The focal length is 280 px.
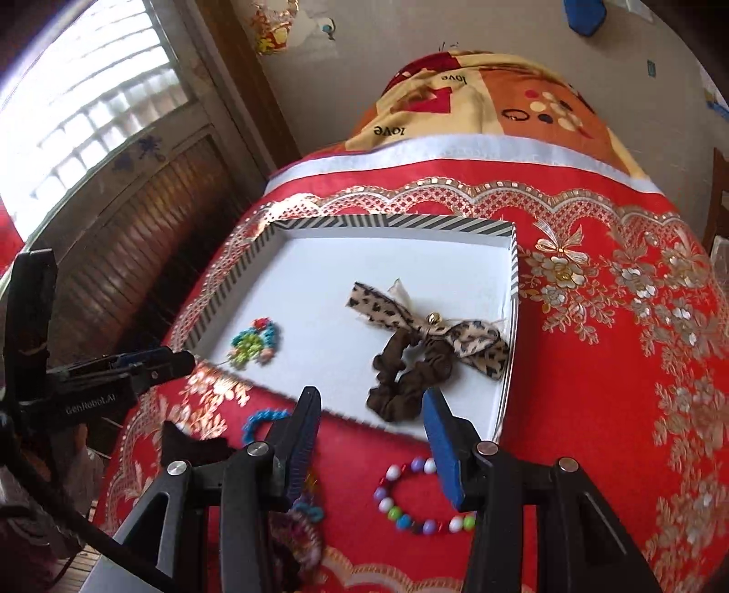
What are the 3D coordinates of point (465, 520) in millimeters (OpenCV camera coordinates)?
(64, 128, 142)

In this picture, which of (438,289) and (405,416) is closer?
(405,416)

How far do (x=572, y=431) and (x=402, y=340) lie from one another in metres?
0.16

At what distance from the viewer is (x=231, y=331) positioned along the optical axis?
315 millimetres

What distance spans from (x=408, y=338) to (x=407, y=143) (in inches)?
12.38

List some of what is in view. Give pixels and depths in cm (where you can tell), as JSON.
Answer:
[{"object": "multicoloured bead bracelet", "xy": [410, 502]}, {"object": "leopard bow", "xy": [424, 351], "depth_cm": 23.1}, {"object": "red tablecloth", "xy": [592, 388], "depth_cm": 17.0}]

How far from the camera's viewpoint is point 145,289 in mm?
420

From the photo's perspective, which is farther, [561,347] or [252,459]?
[561,347]

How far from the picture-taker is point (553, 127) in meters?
0.28

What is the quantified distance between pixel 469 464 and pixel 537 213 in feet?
1.08

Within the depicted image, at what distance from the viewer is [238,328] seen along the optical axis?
315 millimetres

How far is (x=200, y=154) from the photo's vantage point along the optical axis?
1.547 feet

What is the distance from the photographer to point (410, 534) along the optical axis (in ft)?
0.50

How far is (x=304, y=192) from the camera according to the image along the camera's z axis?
1.345 feet

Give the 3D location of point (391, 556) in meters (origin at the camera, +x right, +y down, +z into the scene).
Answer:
(0.017, 0.162, 0.146)

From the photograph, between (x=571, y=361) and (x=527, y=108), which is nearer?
(x=571, y=361)

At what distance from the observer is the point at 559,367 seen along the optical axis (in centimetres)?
19.0

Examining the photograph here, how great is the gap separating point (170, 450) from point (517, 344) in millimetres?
339
